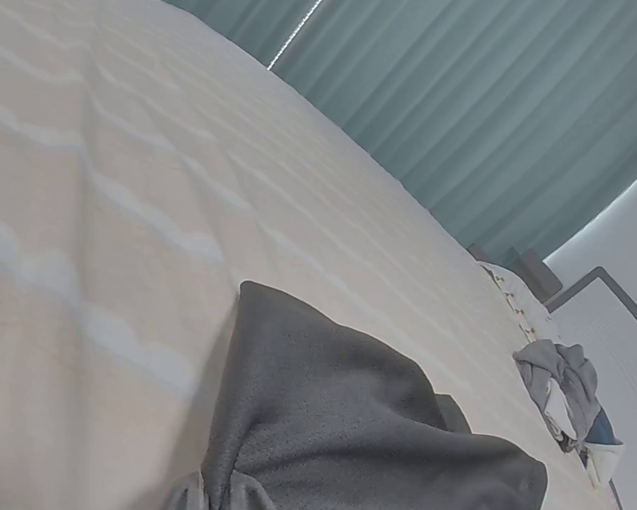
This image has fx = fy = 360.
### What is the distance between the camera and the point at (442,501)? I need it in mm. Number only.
181

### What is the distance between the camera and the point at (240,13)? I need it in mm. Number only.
1373

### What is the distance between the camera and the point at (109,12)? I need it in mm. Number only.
417

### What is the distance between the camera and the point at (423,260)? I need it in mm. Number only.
623

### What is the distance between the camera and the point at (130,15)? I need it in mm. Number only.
491

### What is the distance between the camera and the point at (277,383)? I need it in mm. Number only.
138

